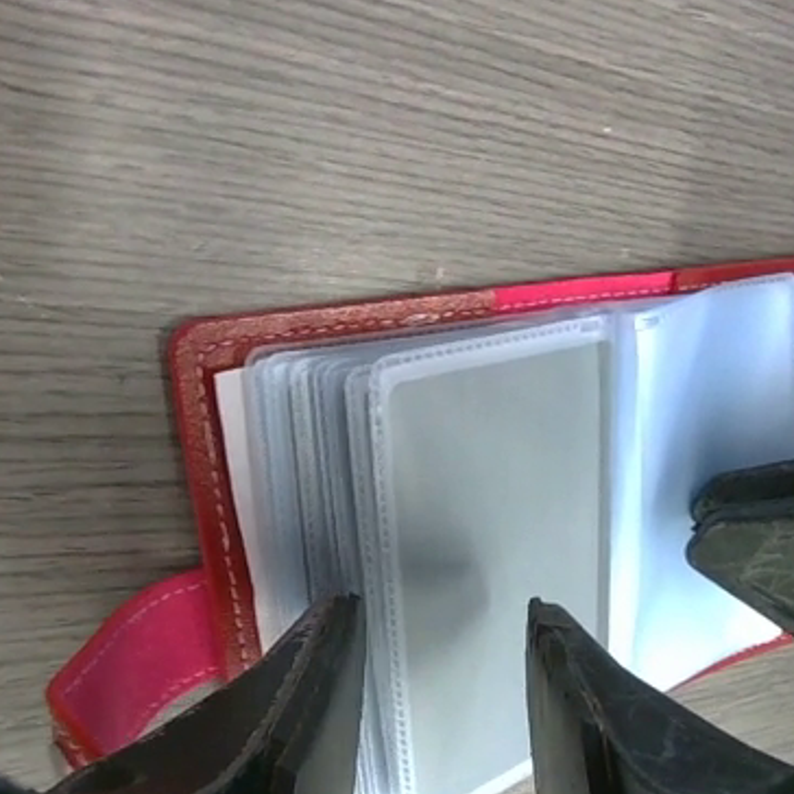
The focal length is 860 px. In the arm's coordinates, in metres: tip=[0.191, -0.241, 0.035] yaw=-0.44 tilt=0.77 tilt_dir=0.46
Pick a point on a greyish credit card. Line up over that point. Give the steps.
Greyish credit card: pixel (494, 535)
Where the gripper would land: (428, 611)
Error right in the image ≈ 0.015 m
Error up in the image ≈ 0.011 m
Image right, in the arm's axes = (cos(yaw), sin(yaw)) = (cos(-0.44), sin(-0.44)) = (0.905, -0.426)
Image up, in the arm's axes = (-sin(yaw), cos(yaw)) = (0.426, 0.905)
Move = error right × image right + error up × image up = 0.015 × (0.905, -0.426) + 0.011 × (0.426, 0.905) = (0.018, 0.004) m
Goal = tip + move = (0.191, -0.241) + (0.018, 0.004) = (0.209, -0.237) m
Length of the move = √(0.018² + 0.004²) = 0.018 m
Lined up to begin with (within 0.02 m)? 0.018 < 0.02, so yes
